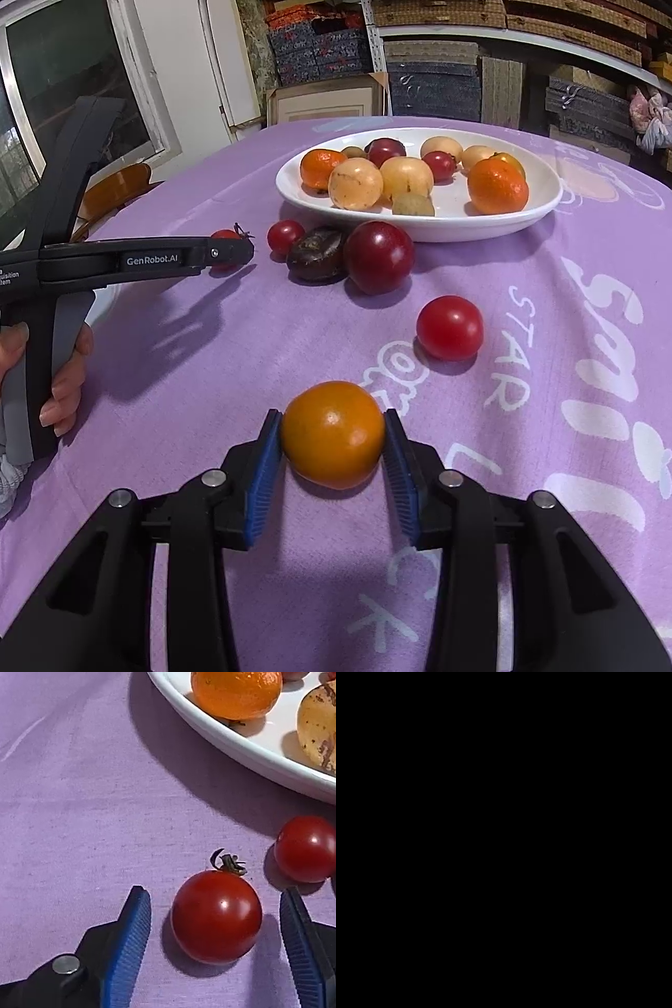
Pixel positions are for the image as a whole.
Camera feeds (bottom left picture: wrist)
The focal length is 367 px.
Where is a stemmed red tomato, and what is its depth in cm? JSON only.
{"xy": [216, 915], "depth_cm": 10.7}
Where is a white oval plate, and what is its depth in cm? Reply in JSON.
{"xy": [335, 782], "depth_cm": 13.5}
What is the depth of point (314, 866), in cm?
13.4
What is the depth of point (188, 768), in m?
0.182
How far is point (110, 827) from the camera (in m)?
0.152
